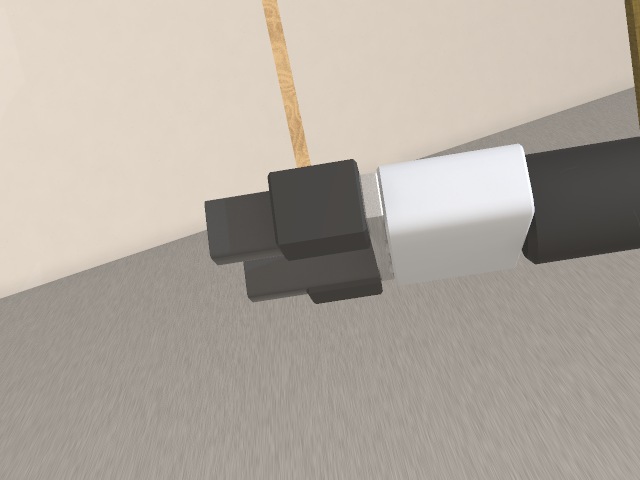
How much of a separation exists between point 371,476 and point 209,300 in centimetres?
115.4

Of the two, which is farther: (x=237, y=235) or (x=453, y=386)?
(x=453, y=386)

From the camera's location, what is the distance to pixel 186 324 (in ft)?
8.374

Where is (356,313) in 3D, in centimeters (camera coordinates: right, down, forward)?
(8.4, 17.0, 238.1)

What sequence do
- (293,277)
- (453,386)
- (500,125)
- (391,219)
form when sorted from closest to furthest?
(391,219) → (293,277) → (453,386) → (500,125)

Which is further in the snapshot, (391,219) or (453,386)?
(453,386)

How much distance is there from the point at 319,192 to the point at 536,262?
9.2cm

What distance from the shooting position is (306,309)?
247.9 cm

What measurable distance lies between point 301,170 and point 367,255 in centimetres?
8.4

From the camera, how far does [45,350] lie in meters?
2.578

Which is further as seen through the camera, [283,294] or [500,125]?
[500,125]

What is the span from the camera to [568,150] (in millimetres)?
373

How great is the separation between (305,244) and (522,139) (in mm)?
3623

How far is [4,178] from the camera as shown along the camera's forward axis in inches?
122.61

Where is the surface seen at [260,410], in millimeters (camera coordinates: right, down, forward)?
(-113, 325, 1965)

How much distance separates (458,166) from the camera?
1.119ft

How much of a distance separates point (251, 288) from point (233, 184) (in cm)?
311.6

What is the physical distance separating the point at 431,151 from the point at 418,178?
361.9 cm

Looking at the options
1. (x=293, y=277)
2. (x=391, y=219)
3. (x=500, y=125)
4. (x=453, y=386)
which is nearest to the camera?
(x=391, y=219)

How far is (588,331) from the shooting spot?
2.014 m

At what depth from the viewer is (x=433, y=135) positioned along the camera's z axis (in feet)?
12.863

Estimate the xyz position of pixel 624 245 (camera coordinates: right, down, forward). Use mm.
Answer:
(109, 2, 370)

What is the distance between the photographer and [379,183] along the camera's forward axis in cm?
34.3
